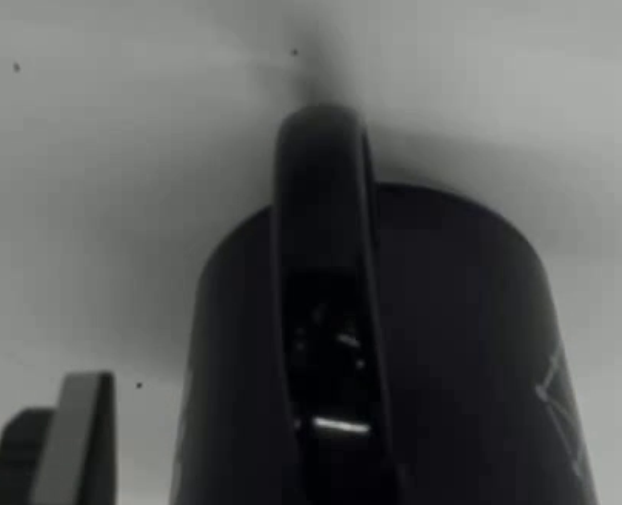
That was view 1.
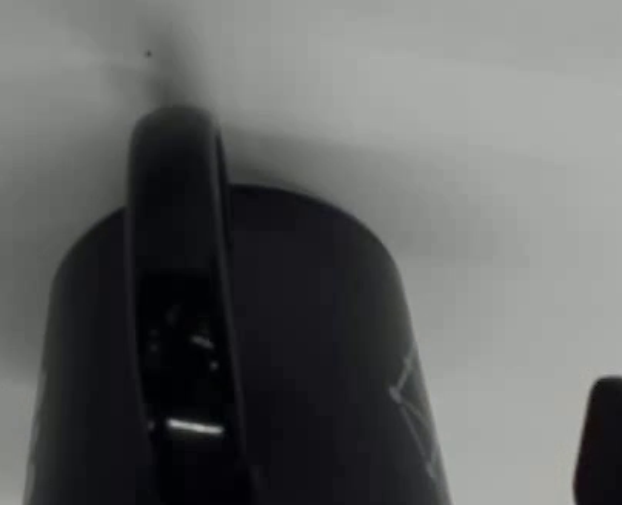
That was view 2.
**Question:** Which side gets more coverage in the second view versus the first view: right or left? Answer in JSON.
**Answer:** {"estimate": "right"}

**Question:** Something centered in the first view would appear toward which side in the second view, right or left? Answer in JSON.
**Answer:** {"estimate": "left"}

